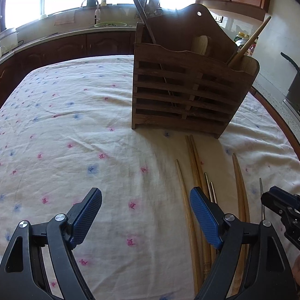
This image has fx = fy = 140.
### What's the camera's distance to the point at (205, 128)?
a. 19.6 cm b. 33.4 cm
a

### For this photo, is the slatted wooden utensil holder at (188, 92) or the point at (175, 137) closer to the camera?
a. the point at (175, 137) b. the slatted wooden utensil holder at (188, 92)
b

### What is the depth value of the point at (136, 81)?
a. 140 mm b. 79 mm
a

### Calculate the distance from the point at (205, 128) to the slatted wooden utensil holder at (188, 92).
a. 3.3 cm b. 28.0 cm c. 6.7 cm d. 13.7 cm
c

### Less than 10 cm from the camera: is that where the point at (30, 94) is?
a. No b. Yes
a

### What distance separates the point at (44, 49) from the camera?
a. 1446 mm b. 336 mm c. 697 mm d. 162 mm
c

